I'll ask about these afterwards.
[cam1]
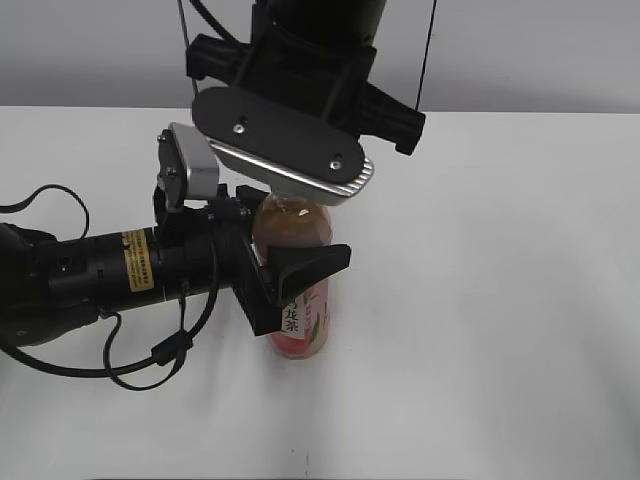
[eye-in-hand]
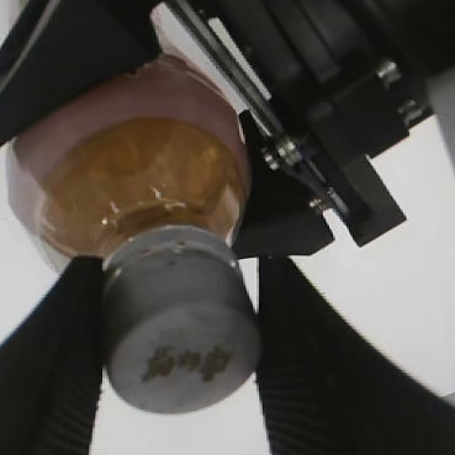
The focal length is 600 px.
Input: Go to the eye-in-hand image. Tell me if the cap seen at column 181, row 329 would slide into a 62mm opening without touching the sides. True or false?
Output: True.
